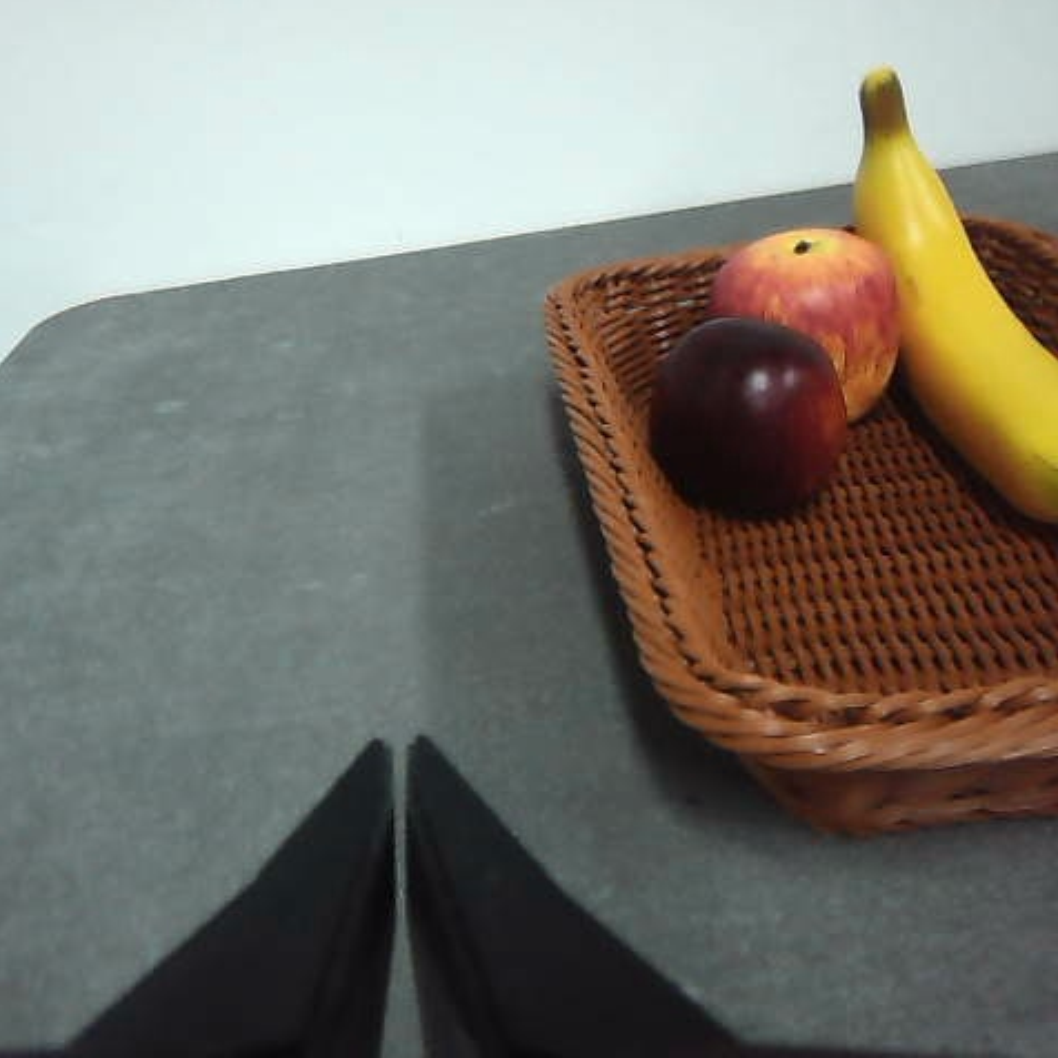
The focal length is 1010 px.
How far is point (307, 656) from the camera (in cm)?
34.6
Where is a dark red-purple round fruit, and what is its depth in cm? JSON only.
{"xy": [752, 414], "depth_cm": 32.2}
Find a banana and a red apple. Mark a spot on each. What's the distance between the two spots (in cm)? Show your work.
Banana: at (965, 301), depth ≈ 36.2 cm
Red apple: at (807, 301), depth ≈ 35.6 cm
Offset across the image ≈ 5.8 cm
Depth offset = 36.2 - 35.6 = 0.6 cm
Distance = √(offset across the image² + depth offset²) = √(5.8² + 0.6²) = 5.8 cm
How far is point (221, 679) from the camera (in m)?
0.343
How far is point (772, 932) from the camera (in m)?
0.233
